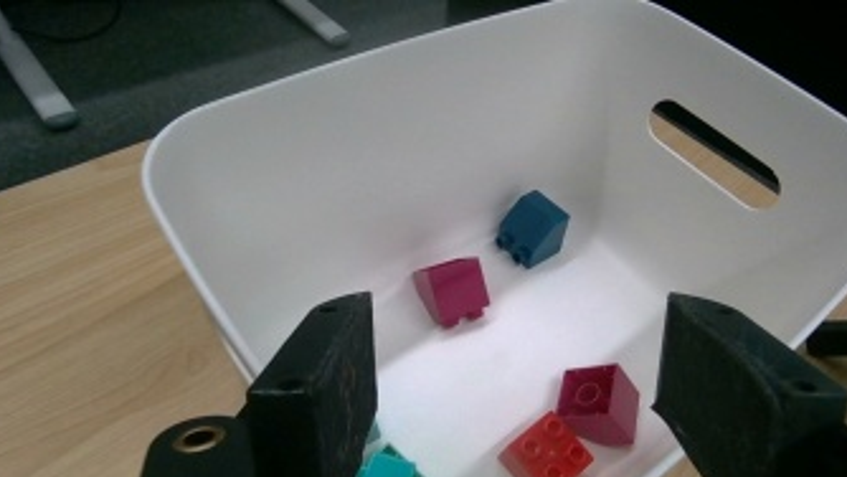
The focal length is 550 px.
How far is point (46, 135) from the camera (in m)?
1.26
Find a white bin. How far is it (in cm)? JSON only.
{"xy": [338, 178], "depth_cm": 25.0}
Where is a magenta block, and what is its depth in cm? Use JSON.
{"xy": [599, 394], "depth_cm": 27.4}
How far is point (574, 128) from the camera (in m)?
0.33
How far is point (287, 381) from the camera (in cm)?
7.2
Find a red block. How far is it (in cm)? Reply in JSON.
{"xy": [543, 457], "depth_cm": 26.1}
